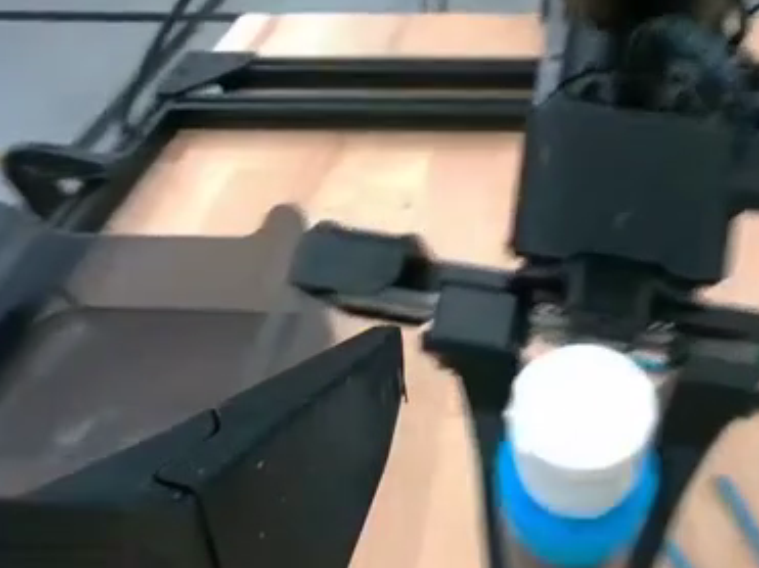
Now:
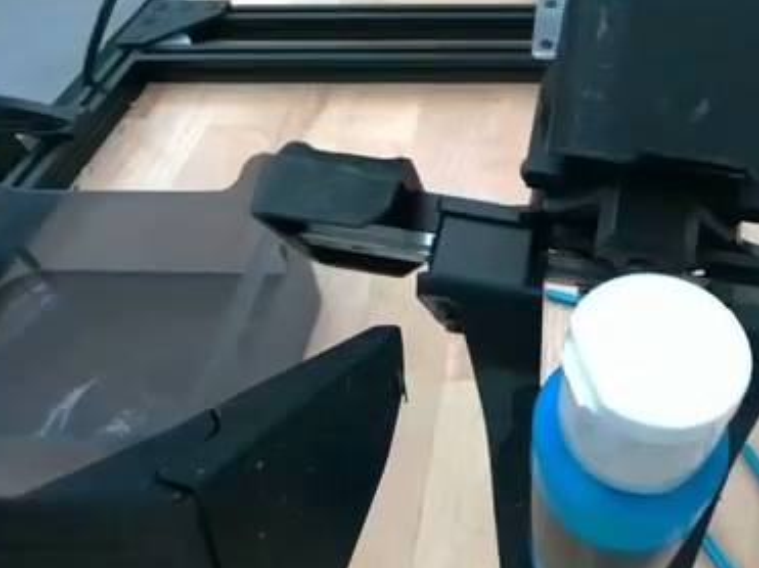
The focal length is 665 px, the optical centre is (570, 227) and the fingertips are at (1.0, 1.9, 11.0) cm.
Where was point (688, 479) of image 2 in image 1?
[615, 507]
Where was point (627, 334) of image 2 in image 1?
[559, 396]
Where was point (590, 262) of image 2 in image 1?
[570, 321]
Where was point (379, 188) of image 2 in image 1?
[390, 261]
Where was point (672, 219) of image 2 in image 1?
[626, 290]
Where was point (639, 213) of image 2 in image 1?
[600, 283]
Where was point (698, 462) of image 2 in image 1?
[623, 494]
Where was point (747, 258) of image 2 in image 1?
[700, 316]
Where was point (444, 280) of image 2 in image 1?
[445, 340]
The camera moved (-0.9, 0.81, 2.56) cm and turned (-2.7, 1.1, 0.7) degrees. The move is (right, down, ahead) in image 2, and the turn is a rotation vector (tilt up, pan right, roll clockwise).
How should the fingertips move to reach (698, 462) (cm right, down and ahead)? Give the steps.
In image 1: (623, 494)
Lens distortion: small
Without the rotation = (623, 494) rotated by (2.7, -1.1, -0.7) degrees = (612, 457)
Shift in x = 612 - 698 = -86 px
Pixels from centre = 612 - 570 = 42 px
Depth = (focal length * move right - pixels from centre * move ahead) / shift = (665 * (-0.9) - 42 * 2.56) / (-86) = (-598.5 - 107.52) / (-86) = -706.02 / (-86) = 8.2 cm
Right of the camera = (x - centre x) * depth / focal length = (698 - 570) * 8.2 / 665 = 1.6 cm
Down from the camera = (y - centre y) * depth / focal length = (462 - 227) * 8.2 / 665 = 2.9 cm
Offset = (right, down, depth) - fingertips = (1.6, 2.9, 8.2) - (1.0, 1.9, 11.0) = (0.6, 1.0, -2.8) cm
Is that point where the fingertips would close? maybe
